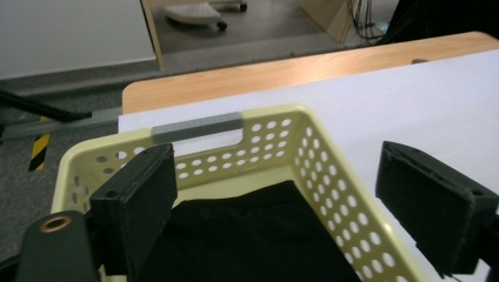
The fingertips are 16 centimeters off the work surface.
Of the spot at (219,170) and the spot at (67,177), the spot at (219,170) is lower.
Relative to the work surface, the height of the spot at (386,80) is 0 centimeters.
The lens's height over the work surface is 25 centimeters.
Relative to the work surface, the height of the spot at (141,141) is 8 centimeters.
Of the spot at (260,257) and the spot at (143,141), the spot at (143,141) is higher.
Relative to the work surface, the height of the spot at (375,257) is 6 centimeters.
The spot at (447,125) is 0 centimeters above the work surface.
